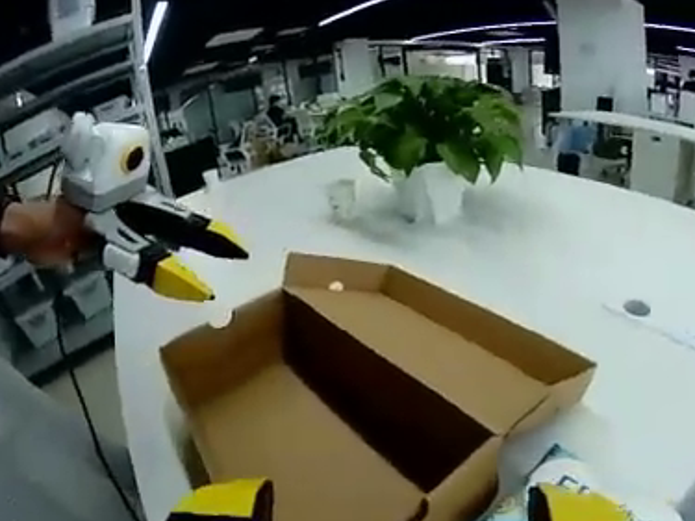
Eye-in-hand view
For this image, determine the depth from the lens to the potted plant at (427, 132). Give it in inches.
~26.2 in

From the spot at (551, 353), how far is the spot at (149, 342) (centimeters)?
~55.0 cm

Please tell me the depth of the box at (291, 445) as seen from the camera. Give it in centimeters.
~32.6 cm

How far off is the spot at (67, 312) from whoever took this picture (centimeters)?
~206.8 cm

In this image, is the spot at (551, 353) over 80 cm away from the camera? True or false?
false

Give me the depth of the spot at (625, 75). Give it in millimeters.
~3695 mm

